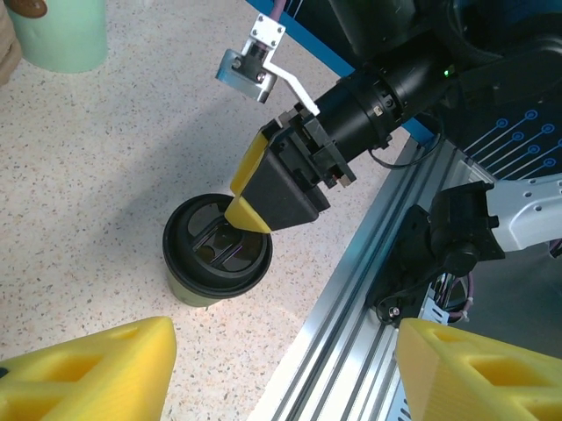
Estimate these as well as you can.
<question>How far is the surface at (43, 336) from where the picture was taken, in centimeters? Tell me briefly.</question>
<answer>Roughly 29.3 cm from the viewpoint.</answer>
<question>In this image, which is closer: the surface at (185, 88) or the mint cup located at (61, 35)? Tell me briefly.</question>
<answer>The mint cup located at (61, 35) is closer to the camera.</answer>
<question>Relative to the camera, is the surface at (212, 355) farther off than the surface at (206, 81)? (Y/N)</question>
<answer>N</answer>
